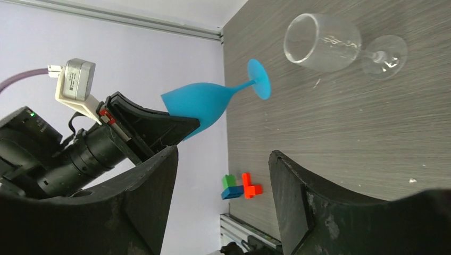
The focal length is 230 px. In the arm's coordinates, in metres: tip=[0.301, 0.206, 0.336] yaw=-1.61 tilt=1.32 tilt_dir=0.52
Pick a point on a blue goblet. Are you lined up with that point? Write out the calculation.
Blue goblet: at (198, 101)
Going straight down, the gripper lands: right of the picture
Gap right in the picture ≈ -0.183 m
Gap up in the picture ≈ 0.072 m
Picture right, in the arm's axes = (cos(yaw), sin(yaw)) = (cos(-1.61), sin(-1.61)) = (-0.039, -0.999)
Picture up, in the arm's axes = (-sin(yaw), cos(yaw)) = (0.999, -0.039)
Move = gap right × picture right + gap up × picture up = -0.183 × (-0.039, -0.999) + 0.072 × (0.999, -0.039) = (0.079, 0.180) m
Target = tip + move = (0.301, 0.206) + (0.079, 0.180) = (0.380, 0.386) m
Length of the move = √(0.079² + 0.180²) = 0.197 m
Lined up (within 0.02 m)? 0.197 ≥ 0.02, so no
